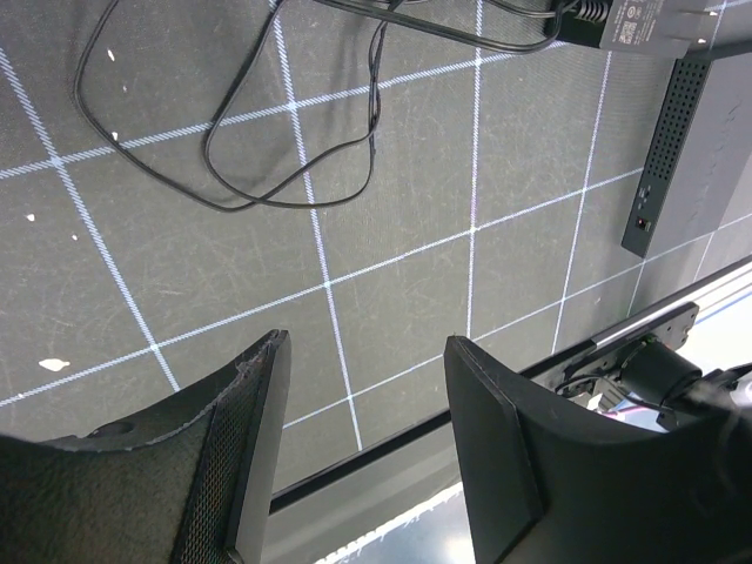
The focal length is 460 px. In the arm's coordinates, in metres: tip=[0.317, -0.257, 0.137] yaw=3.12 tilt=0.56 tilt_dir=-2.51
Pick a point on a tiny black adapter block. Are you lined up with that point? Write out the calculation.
Tiny black adapter block: pixel (662, 28)
Going straight down, the gripper lands at: (262, 209)
Gap right in the image ≈ 0.213 m
Gap up in the image ≈ 0.086 m
Image right, in the arm's axes = (cos(yaw), sin(yaw)) = (cos(3.12), sin(3.12)) = (-1.000, 0.022)
Image up, in the arm's axes = (-sin(yaw), cos(yaw)) = (-0.022, -1.000)
Move = gap right × image right + gap up × image up = 0.213 × (-1.000, 0.022) + 0.086 × (-0.022, -1.000) = (-0.215, -0.081) m
Target = tip + move = (0.317, -0.257) + (-0.215, -0.081) = (0.102, -0.338) m
Length of the move = √((-0.215)² + (-0.081)²) = 0.230 m
Lined up (within 0.02 m)? 0.230 ≥ 0.02, so no
